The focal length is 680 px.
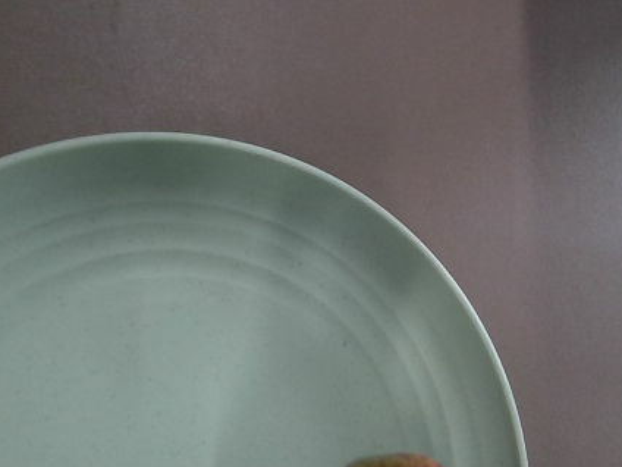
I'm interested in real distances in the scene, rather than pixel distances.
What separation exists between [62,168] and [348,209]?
3.47 inches

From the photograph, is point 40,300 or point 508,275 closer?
point 40,300

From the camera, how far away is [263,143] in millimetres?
245

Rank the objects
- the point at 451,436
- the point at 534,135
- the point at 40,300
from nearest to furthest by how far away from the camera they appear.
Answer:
the point at 40,300 < the point at 451,436 < the point at 534,135

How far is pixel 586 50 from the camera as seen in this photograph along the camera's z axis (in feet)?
0.994

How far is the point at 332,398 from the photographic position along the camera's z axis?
229 mm

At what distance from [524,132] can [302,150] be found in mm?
100

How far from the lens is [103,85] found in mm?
231

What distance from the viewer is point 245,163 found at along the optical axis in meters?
0.216

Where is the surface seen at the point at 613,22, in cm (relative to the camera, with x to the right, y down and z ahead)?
(14.0, -9.8, 31.2)

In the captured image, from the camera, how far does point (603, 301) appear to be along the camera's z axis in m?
0.282

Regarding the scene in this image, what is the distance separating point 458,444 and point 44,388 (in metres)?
0.134

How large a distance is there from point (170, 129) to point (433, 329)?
0.113 meters

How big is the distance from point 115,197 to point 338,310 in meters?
0.081

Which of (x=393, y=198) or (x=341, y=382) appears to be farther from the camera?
(x=393, y=198)

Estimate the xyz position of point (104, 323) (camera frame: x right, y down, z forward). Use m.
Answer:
(-0.063, 0.028, 0.211)

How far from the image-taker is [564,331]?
273mm

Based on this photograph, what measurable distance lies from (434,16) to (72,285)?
176 mm

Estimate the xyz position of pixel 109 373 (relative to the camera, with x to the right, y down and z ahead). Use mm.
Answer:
(-61, 43, 209)

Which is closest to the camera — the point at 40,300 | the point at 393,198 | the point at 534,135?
the point at 40,300

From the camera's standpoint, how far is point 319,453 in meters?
0.225

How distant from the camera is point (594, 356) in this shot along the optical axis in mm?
275
